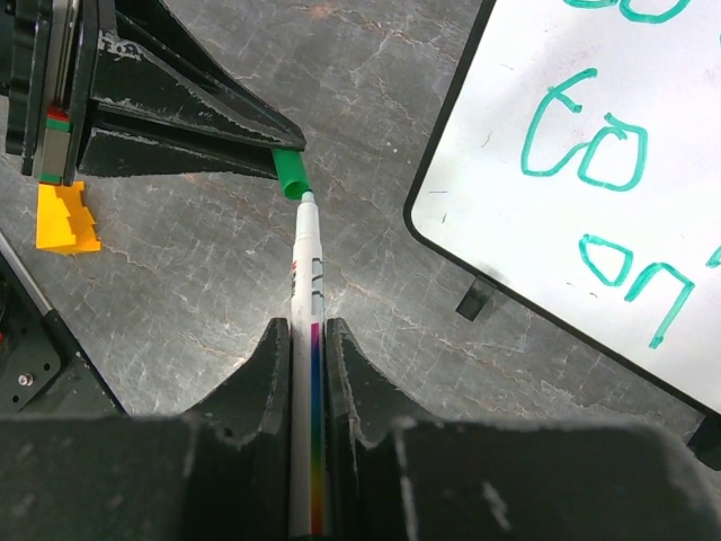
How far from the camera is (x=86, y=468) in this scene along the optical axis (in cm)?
3.0

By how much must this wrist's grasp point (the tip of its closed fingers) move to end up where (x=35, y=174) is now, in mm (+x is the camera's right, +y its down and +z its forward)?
(-100, -52, 13)

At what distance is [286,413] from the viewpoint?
0.08m

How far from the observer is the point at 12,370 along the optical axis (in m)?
0.38

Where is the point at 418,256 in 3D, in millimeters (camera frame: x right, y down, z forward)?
(39, -10, 345)

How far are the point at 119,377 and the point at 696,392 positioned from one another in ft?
1.27

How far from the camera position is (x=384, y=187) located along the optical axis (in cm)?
35.6

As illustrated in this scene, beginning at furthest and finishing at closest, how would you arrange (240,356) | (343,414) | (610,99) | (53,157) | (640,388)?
(240,356), (640,388), (610,99), (53,157), (343,414)

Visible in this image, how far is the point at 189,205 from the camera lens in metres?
0.38

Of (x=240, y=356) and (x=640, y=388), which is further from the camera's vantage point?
(x=240, y=356)

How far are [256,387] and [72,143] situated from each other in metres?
0.12

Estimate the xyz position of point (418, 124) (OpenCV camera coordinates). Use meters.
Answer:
(0.041, -0.106, 0.358)

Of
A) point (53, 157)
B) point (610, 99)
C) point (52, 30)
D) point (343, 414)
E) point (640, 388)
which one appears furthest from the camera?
point (640, 388)

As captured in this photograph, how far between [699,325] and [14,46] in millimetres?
319

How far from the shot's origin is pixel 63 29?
136 mm

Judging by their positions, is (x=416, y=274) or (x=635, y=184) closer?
(x=635, y=184)

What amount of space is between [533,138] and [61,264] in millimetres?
381

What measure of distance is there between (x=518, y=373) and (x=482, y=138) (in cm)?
15.3

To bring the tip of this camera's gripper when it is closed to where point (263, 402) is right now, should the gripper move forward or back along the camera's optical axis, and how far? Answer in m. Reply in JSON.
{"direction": "back", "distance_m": 0.066}

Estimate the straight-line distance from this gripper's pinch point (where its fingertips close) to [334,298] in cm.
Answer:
20.3

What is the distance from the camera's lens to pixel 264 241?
0.37 meters

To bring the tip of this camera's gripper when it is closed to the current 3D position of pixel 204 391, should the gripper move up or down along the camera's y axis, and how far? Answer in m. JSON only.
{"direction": "down", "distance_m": 0.074}

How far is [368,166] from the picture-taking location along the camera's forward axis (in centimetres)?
36.0

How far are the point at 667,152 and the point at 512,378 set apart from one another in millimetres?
161

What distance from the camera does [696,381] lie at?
0.902 ft

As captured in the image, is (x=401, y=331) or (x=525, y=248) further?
(x=401, y=331)

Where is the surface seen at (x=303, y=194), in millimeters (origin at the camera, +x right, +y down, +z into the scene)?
(-22, -29, 188)
